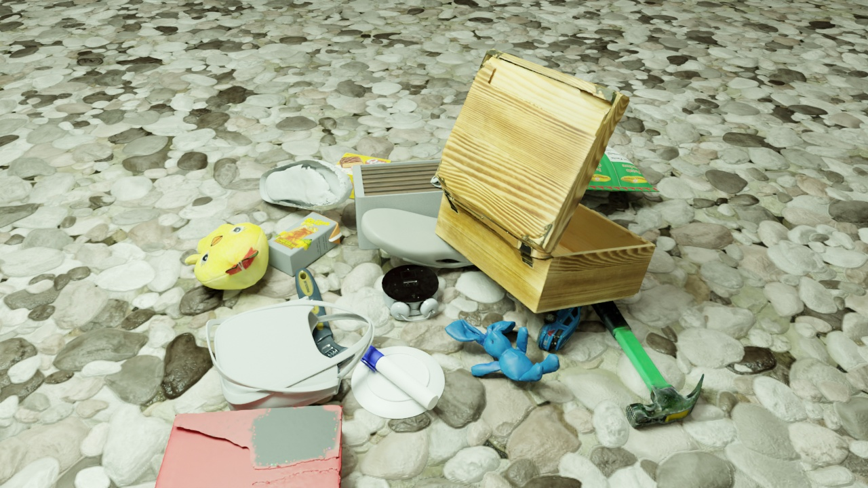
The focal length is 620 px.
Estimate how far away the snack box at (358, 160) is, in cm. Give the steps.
Edge pixels: (388, 159), (350, 198)
Actual size ≈ 11.3 cm
Size in pixels = √((388 − 350)² + (198 − 159)²) = 54 px
Depth = focal length × actual size ÷ size in pixels = 620 × 11.3 ÷ 54 = 129.7 cm
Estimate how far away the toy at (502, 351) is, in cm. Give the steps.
Edge pixels: (445, 328), (558, 367)
Actual size ≈ 17.6 cm
Size in pixels = √((558 − 445)² + (367 − 328)²) = 120 px
Depth = focal length × actual size ÷ size in pixels = 620 × 17.6 ÷ 120 = 90.9 cm
